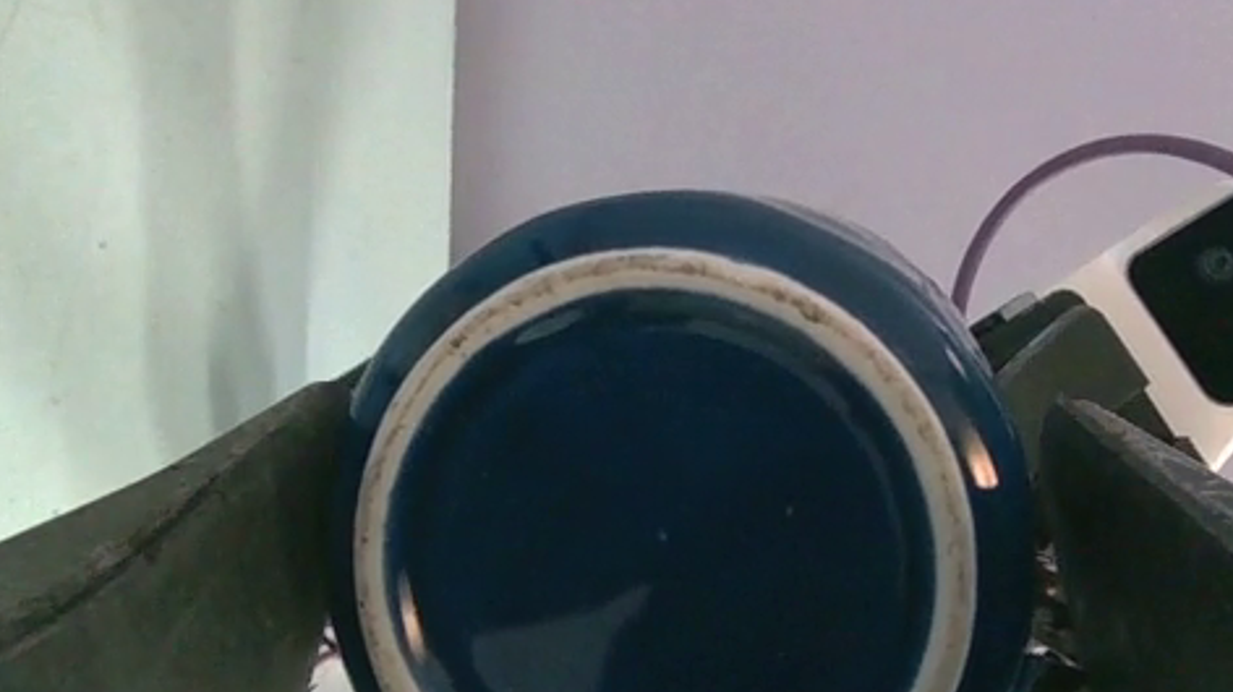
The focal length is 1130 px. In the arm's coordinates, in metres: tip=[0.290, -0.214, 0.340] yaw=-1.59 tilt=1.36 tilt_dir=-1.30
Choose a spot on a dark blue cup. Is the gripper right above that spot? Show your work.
Dark blue cup: at (680, 518)
Spot straight below the gripper: left of the picture
Offset right in the picture ≈ -0.032 m, ignoring height (the point only appears right of the landing spot because of the viewpoint)
Offset up in the picture ≈ 0.013 m
Picture right, in the arm's axes = (cos(yaw), sin(yaw)) = (cos(-1.59), sin(-1.59)) = (-0.019, -1.000)
Picture up, in the arm's axes = (-sin(yaw), cos(yaw)) = (1.000, -0.019)
Move = offset right * picture right + offset up * picture up = -0.032 * (-0.019, -1.000) + 0.013 * (1.000, -0.019) = (0.014, 0.032) m
Goal = tip + move = (0.290, -0.214) + (0.014, 0.032) = (0.304, -0.182) m
Distance to move = sqrt(0.014^2 + 0.032^2) = 0.035 m
Lined up (within 0.02 m)? 0.035 >= 0.02, so no
